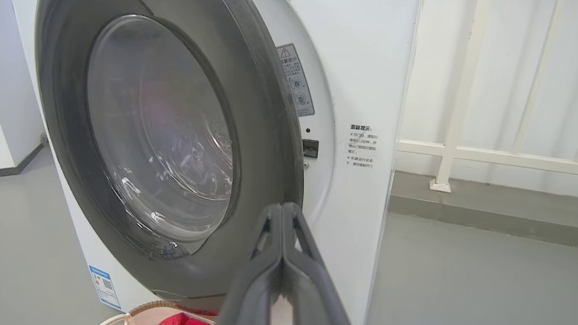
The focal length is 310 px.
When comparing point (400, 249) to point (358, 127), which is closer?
point (358, 127)

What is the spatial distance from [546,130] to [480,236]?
0.44 metres

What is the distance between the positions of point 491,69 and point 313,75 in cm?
102.8

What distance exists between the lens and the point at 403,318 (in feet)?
2.31

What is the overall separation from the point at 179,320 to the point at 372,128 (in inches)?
17.42

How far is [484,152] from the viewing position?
3.718 ft

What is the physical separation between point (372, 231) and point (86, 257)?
62.7cm

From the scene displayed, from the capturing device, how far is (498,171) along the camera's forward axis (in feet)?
4.04

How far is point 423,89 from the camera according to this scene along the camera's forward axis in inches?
46.42

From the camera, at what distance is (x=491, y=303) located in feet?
2.49

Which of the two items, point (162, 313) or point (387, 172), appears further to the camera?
point (162, 313)

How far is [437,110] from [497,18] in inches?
13.07

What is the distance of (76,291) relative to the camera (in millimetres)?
750

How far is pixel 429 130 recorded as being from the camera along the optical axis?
1.21 metres

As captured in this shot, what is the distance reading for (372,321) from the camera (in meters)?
0.69

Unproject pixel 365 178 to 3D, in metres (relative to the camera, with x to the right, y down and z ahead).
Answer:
(0.084, 0.018, 0.345)

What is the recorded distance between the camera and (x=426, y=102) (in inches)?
46.83

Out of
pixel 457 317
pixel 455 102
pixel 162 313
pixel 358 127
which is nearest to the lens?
pixel 358 127

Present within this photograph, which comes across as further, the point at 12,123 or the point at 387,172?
the point at 12,123

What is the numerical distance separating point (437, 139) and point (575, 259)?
22.45 inches

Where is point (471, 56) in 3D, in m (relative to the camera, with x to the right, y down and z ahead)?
(0.592, -0.344, 1.048)

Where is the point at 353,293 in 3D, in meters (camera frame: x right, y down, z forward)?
(0.086, 0.177, 0.399)

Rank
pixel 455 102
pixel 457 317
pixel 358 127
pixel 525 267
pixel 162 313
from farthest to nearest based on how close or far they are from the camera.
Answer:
pixel 455 102, pixel 525 267, pixel 457 317, pixel 162 313, pixel 358 127
